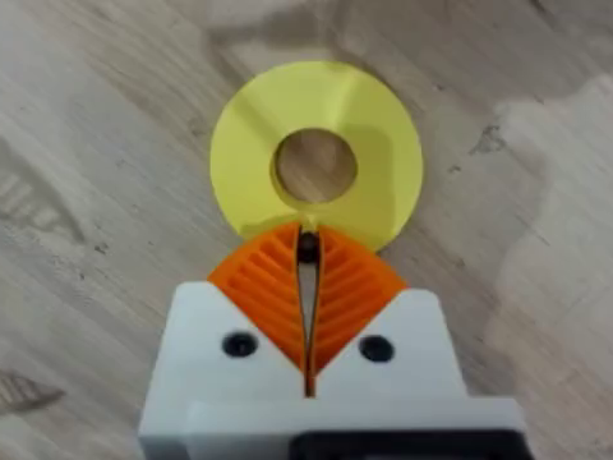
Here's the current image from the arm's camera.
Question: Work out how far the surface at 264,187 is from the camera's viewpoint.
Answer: About 209 millimeters.

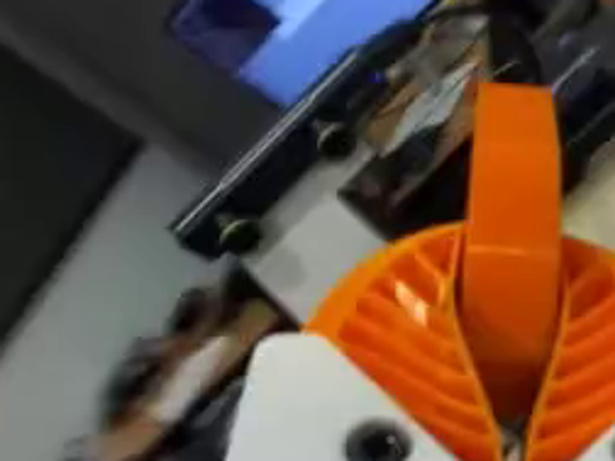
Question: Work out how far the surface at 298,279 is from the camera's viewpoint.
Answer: About 429 millimeters.

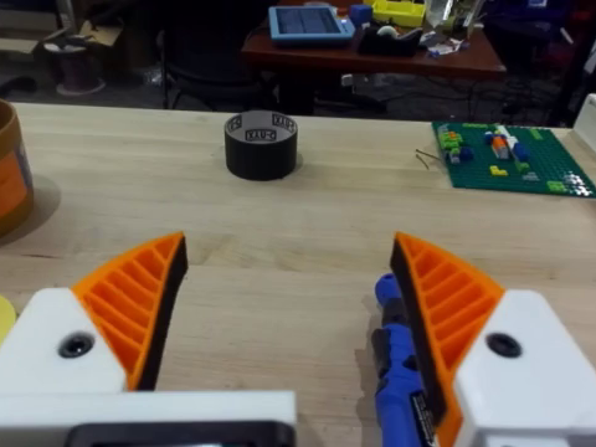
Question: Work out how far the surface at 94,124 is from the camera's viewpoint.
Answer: About 602 millimeters.

